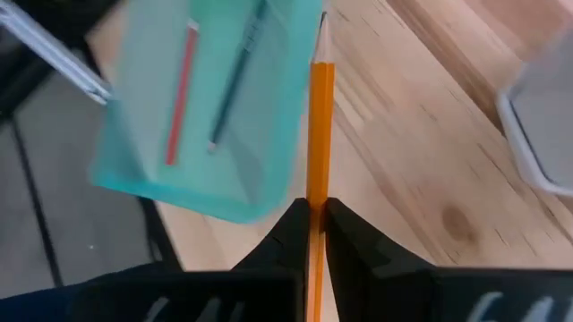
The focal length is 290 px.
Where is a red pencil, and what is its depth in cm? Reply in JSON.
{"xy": [192, 25], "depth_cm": 33.5}
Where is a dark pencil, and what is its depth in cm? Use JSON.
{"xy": [255, 22], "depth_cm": 30.5}
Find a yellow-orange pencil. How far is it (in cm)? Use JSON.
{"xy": [320, 101], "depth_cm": 9.0}
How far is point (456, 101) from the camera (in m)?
0.23
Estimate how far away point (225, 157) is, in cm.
30.0
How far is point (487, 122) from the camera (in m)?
0.22
